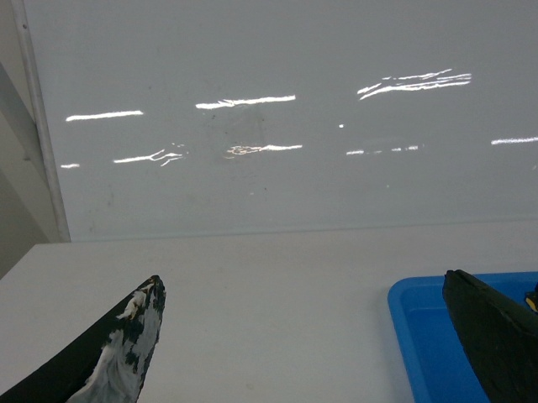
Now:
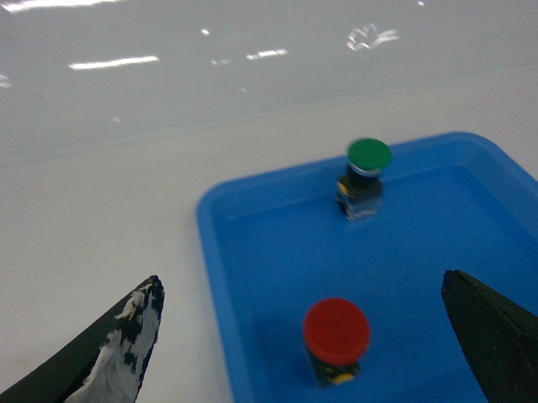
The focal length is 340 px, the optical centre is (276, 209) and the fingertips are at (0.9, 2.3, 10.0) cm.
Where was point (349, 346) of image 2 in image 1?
out of view
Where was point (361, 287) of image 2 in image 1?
out of view
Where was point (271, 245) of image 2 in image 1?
[453, 342]
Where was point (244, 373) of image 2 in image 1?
out of view
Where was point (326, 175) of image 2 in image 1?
[510, 288]
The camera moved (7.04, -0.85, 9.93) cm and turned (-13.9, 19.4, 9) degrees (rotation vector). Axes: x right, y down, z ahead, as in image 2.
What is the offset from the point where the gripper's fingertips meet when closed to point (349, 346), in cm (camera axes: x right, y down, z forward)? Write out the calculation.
Same point in image 1: out of view, so can't triangulate
Estimated depth ~ 19.0 cm
Right of the camera = (x - centre x) * depth / focal length = (349 - 276) * 19.0 / 340 = 4.1 cm
Down from the camera = (y - centre y) * depth / focal length = (346 - 209) * 19.0 / 340 = 7.7 cm
From the fingertips = (right, down, depth) - fingertips = (4.1, 7.7, 19.0) - (0.9, 2.3, 10.0) = (3.2, 5.4, 9.0) cm
Between the fingers? no
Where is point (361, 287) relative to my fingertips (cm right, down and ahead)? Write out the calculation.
Same point in image 1: out of view, so can't triangulate
Estimated depth ~ 29.5 cm
Right of the camera = (x - centre x) * depth / focal length = (361 - 276) * 29.5 / 340 = 7.4 cm
Down from the camera = (y - centre y) * depth / focal length = (287 - 209) * 29.5 / 340 = 6.8 cm
From the fingertips = (right, down, depth) - fingertips = (7.4, 6.8, 29.5) - (0.9, 2.3, 10.0) = (6.5, 4.5, 19.5) cm
Between the fingers? no
